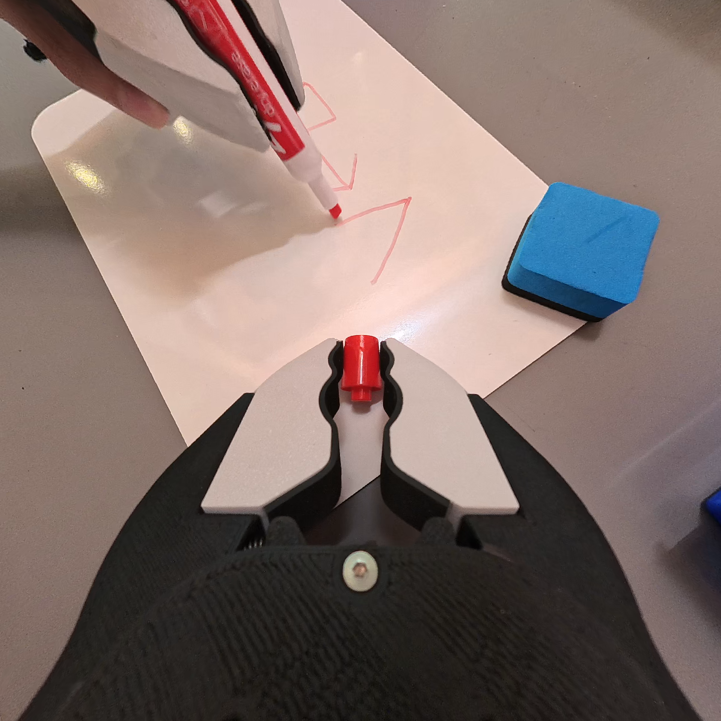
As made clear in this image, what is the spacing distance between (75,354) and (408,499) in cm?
18.9

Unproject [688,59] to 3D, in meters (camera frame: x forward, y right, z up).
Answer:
(0.184, 0.200, 0.183)

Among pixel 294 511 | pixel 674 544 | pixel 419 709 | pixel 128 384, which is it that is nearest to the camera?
pixel 419 709

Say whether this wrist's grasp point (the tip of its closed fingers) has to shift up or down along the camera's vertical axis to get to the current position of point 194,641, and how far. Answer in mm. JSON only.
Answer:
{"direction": "down", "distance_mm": 47}

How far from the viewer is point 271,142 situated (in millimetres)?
131

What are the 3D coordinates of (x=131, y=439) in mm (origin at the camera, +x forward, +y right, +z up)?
(147, -111, -38)

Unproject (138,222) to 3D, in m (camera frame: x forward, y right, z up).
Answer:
(0.179, -0.131, 0.082)

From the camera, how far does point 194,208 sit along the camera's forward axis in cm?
17.9

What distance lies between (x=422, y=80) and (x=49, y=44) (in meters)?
0.186

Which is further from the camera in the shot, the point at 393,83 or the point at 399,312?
the point at 393,83

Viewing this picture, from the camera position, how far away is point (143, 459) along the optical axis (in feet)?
0.472

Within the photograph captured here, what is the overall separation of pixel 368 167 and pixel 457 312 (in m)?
0.103

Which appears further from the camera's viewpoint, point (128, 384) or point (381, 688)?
point (128, 384)

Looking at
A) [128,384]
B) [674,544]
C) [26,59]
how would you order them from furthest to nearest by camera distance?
[26,59]
[128,384]
[674,544]

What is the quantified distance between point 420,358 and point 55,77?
1.088 feet

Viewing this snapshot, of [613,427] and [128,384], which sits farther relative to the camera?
[128,384]

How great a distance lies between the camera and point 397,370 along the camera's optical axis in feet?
0.345

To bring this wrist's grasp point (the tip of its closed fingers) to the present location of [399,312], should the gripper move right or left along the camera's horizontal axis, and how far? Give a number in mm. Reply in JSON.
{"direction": "right", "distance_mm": 20}

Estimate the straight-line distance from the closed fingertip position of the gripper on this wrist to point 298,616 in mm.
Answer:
110

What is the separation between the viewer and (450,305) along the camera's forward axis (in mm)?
153

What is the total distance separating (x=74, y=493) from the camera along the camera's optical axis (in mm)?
142

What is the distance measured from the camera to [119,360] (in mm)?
158

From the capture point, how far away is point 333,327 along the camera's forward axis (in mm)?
154

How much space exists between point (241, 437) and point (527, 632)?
0.069m

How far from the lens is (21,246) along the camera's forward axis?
0.181 metres

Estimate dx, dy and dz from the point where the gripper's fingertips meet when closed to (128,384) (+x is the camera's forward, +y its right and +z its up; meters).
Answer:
(0.009, -0.119, -0.020)

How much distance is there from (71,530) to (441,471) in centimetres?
17.3
